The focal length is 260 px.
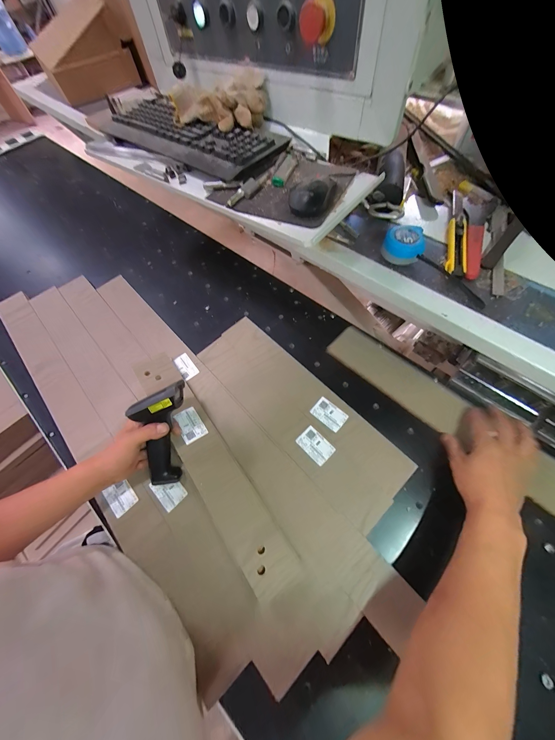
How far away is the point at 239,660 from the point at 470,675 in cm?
26.0

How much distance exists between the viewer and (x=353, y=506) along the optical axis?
414 mm

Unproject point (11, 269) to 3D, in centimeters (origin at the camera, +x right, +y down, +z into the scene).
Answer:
(-94.6, -35.5, 94.0)

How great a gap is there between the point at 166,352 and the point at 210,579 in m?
0.40

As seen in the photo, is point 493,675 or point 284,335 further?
point 284,335

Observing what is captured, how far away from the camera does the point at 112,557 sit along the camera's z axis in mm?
388

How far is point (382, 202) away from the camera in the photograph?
19.43 inches

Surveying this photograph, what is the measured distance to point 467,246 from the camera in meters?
0.46

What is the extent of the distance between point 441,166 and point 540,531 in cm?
71.0

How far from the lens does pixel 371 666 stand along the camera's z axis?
0.34m

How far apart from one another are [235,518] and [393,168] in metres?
0.70

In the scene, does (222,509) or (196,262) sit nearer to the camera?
(222,509)

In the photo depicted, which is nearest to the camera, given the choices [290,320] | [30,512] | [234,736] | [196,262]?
[234,736]

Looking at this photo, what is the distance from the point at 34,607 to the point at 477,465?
53.6 centimetres

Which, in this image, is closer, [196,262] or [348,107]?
[348,107]

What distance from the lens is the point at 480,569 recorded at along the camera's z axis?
300mm

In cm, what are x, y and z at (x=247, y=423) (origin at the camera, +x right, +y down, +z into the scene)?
(-5.3, 9.4, 47.0)

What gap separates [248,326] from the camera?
0.57 metres

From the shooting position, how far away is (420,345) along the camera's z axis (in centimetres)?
76.9

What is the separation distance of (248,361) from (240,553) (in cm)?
32.9

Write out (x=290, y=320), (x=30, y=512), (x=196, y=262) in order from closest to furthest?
(x=30, y=512) < (x=290, y=320) < (x=196, y=262)

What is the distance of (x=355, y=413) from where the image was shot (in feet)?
1.57

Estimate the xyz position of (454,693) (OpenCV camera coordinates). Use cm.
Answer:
(15.6, 28.6, 23.4)
